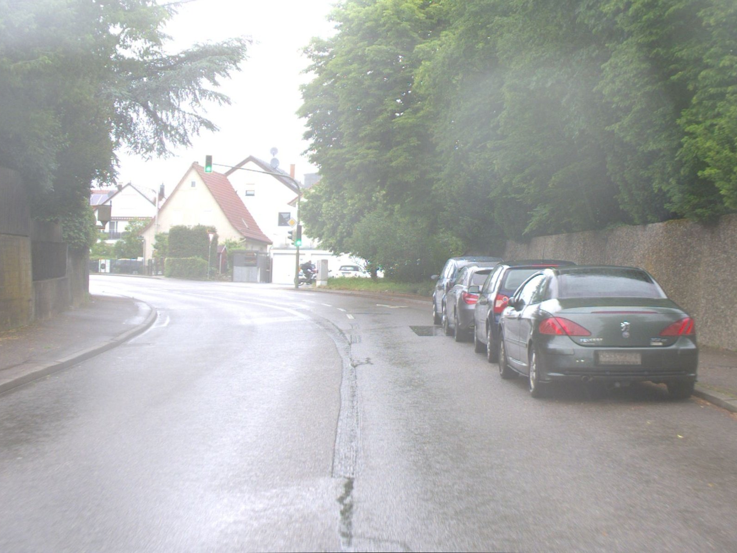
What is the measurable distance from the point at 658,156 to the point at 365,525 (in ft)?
75.8

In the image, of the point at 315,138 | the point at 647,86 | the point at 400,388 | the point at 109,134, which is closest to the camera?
the point at 400,388

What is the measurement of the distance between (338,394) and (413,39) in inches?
1790

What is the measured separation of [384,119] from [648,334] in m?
46.9

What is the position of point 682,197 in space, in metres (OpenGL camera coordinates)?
(6.22, 1.55, -31.26)

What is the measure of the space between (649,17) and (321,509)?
17576mm

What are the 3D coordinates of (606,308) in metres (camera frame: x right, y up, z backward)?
(2.47, -0.33, -16.35)

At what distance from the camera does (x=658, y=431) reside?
13814 millimetres

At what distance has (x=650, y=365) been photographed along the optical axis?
15951 millimetres

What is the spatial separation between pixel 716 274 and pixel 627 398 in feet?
34.9

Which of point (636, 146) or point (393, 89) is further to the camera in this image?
point (393, 89)

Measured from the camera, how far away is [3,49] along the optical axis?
26.3 meters

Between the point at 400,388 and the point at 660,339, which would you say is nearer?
the point at 660,339

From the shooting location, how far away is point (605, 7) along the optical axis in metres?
31.0

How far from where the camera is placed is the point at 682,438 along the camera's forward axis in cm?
1345

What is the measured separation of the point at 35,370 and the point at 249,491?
949 centimetres

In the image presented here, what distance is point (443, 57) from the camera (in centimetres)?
6049

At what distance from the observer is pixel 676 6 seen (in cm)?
2479

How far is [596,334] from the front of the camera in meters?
16.3

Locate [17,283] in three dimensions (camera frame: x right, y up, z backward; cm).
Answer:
(-629, -12, -2826)

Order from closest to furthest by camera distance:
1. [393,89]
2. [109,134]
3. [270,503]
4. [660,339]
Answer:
[270,503], [660,339], [109,134], [393,89]

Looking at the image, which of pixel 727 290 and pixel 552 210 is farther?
pixel 552 210

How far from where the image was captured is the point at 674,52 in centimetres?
2472
